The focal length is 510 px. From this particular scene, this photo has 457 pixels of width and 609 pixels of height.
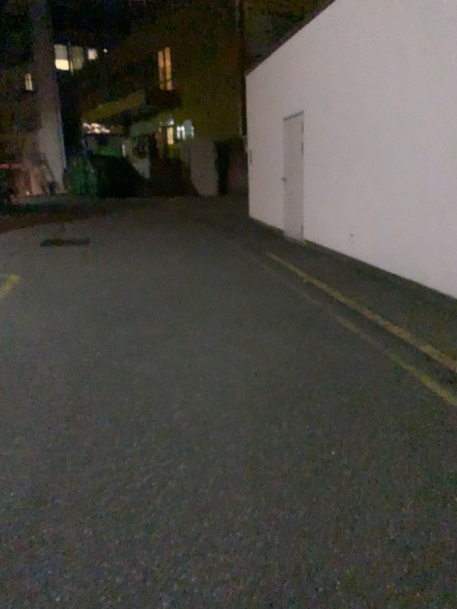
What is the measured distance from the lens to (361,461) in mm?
2455

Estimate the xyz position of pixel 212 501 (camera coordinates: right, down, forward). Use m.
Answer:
(-0.07, 0.87, 2.16)

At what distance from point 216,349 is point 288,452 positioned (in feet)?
4.90

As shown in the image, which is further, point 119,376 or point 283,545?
point 119,376

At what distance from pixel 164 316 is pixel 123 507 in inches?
106

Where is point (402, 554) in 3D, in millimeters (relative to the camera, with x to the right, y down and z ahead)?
(643, 944, 1870)

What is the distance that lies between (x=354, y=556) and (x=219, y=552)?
0.50m

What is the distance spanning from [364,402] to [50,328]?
281cm

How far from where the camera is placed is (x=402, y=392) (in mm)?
3191

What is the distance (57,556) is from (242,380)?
5.65ft

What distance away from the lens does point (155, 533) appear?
199 cm

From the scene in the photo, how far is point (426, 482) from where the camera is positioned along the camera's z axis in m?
2.30

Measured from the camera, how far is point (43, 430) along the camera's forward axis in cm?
278

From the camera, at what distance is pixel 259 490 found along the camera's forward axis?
2240 mm

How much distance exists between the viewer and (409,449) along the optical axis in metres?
2.56

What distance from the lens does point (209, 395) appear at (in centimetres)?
318

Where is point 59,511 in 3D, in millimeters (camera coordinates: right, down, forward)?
(-699, 890, 2117)

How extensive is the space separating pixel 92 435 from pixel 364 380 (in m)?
1.76

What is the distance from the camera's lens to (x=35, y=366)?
3682mm
